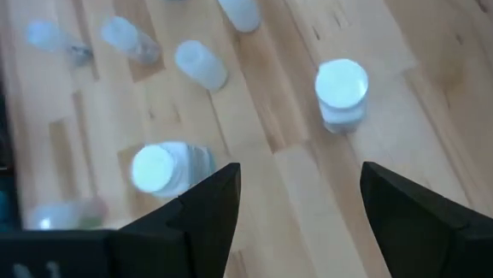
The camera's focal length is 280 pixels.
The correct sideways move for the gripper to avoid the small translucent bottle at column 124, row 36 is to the right.
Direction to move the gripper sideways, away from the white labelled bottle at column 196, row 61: right.
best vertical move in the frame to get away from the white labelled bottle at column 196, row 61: down
